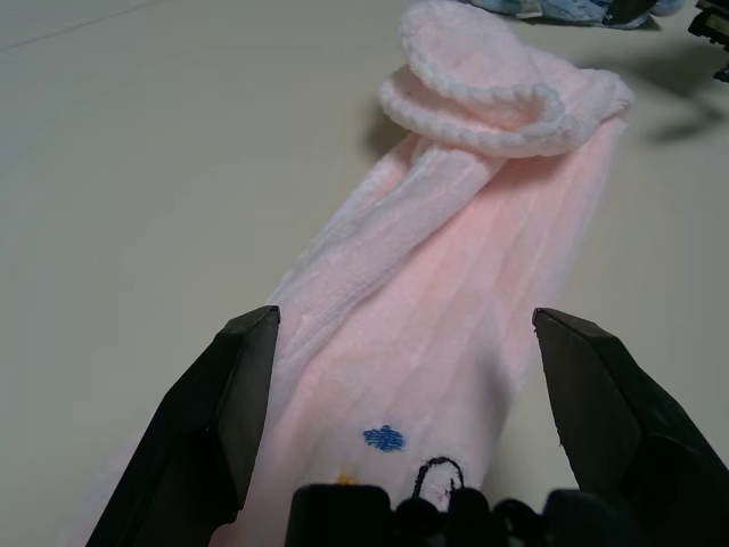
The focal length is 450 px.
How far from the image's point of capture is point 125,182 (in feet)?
0.77

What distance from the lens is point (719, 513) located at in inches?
2.44

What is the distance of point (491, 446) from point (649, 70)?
0.35m

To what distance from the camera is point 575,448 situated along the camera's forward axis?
0.09 meters

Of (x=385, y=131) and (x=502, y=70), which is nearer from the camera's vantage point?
(x=502, y=70)

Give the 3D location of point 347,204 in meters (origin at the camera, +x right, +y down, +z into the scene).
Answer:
(-0.008, -0.037, 0.226)

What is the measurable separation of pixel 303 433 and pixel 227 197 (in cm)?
14.1

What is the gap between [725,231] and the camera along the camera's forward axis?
9.19 inches

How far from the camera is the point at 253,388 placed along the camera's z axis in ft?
0.32

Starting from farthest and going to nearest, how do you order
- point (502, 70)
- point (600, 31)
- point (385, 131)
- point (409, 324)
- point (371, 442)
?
1. point (600, 31)
2. point (385, 131)
3. point (502, 70)
4. point (409, 324)
5. point (371, 442)

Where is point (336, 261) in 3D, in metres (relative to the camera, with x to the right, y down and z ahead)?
(-0.010, -0.006, 0.167)

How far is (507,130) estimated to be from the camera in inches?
8.14

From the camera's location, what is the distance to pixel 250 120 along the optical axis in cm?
27.6

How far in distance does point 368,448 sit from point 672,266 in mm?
182

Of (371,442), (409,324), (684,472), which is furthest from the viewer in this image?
(409,324)

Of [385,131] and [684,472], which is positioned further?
[385,131]

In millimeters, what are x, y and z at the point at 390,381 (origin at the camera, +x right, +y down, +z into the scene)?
(9, 34, 146)

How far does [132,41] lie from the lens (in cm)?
33.8

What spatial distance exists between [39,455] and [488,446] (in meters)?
0.15

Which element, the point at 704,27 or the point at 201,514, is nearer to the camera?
the point at 201,514

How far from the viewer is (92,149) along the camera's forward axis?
9.93 inches

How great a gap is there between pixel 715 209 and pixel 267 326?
261 mm

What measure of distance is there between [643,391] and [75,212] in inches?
9.60
